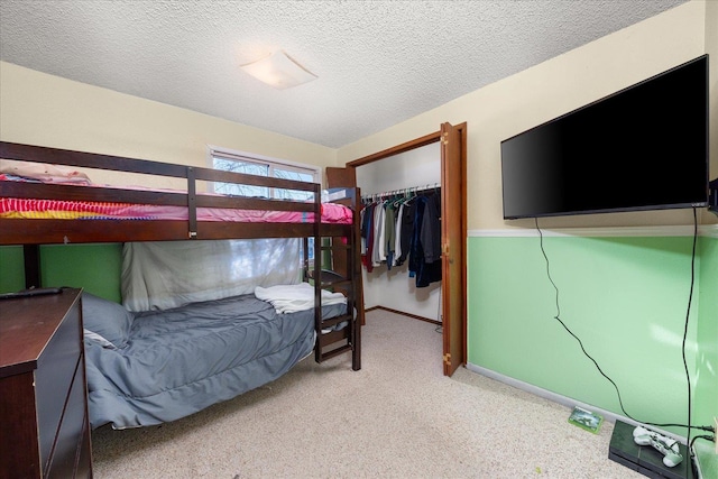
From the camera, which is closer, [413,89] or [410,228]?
[413,89]

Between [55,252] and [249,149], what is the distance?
5.40ft

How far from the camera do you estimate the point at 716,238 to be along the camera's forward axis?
1071mm

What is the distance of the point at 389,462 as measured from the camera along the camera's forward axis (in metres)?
1.26

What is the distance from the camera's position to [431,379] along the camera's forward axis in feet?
6.40

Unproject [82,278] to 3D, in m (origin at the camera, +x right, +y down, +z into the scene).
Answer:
(-1.99, 0.28, 1.90)

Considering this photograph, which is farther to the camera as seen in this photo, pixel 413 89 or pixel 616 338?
pixel 413 89

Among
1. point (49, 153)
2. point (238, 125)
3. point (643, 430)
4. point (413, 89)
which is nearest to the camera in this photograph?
point (49, 153)

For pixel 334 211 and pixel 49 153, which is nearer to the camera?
pixel 49 153

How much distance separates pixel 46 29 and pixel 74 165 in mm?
1007

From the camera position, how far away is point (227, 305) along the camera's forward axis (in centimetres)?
213

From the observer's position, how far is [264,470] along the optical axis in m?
1.23

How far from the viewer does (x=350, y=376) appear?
2012mm

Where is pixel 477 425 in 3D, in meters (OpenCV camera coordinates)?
(0.67, 1.06, 1.49)

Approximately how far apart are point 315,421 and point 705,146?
7.01 feet

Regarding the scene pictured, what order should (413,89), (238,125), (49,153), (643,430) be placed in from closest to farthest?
1. (49,153)
2. (643,430)
3. (413,89)
4. (238,125)

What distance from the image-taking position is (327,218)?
1.98 metres

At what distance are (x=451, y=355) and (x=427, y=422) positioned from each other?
1.98 feet

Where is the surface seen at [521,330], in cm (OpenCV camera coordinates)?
(113, 64, 185)

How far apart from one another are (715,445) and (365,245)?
2.82 m

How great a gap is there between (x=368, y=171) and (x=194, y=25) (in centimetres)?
259

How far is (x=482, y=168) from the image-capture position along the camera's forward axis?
2043 millimetres

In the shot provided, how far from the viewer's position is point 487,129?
2.01m
